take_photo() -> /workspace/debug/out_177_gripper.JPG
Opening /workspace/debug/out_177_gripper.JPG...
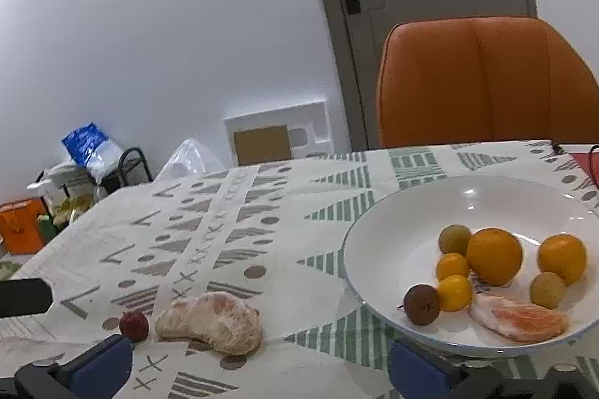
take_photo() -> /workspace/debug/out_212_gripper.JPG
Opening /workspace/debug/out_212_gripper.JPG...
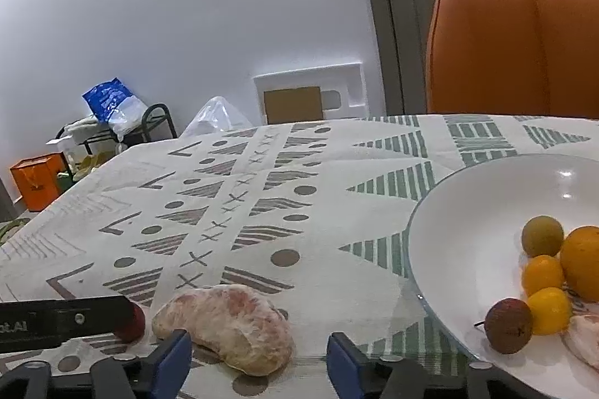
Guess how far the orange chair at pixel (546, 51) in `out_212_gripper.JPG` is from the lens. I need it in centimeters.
It's 53.2 cm away.
